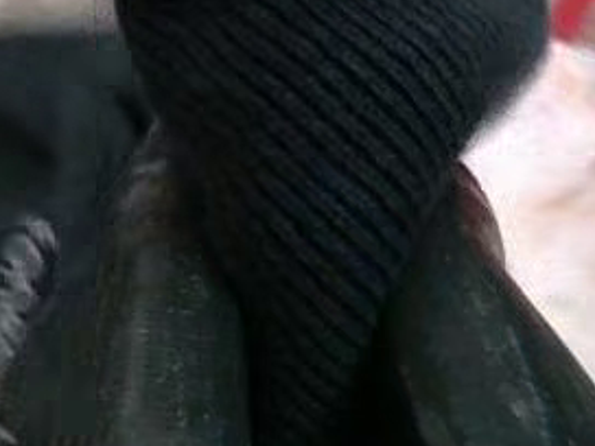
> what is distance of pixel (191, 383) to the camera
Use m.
roughly 0.056 meters
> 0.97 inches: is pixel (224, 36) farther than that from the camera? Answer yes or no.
yes
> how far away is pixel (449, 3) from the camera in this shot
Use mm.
roughly 63 millimeters
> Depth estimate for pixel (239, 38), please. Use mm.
roughly 59 millimeters
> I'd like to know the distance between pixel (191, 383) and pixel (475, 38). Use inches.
roughly 1.3 inches
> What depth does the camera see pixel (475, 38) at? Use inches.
roughly 2.5 inches
